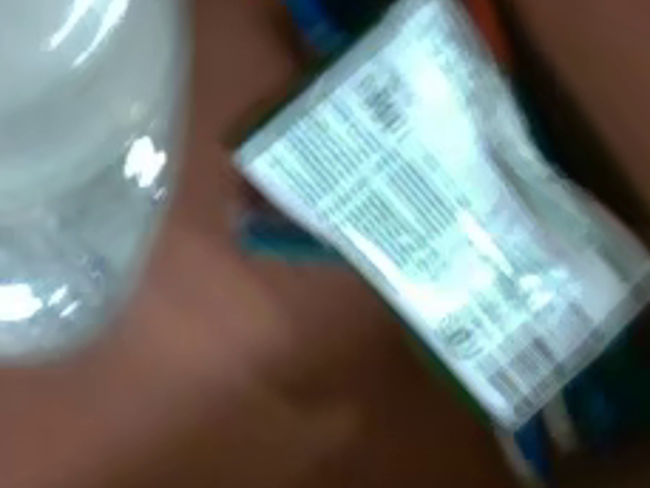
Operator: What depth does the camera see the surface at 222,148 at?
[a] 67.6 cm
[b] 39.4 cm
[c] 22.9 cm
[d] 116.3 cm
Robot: c
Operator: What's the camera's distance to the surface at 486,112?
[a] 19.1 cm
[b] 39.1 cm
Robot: a
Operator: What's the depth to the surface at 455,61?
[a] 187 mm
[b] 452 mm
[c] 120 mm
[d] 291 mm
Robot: a
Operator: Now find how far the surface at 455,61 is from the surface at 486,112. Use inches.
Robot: 0.5 in
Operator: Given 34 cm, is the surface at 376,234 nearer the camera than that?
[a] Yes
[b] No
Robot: a
